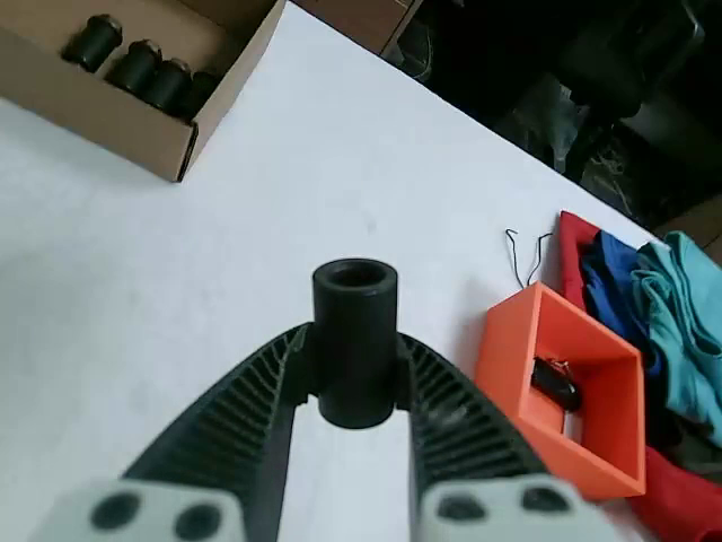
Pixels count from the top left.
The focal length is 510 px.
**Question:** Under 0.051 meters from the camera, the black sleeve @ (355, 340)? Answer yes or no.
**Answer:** No

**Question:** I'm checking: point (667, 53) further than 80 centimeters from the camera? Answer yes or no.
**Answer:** Yes

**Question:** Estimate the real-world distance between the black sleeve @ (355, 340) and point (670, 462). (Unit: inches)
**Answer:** roughly 14.2 inches

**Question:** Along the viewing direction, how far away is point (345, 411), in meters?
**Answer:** Looks like 0.131 meters.

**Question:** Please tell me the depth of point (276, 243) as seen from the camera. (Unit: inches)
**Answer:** Approximately 12.5 inches.

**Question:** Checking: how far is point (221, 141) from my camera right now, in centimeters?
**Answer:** Roughly 33.5 centimeters.

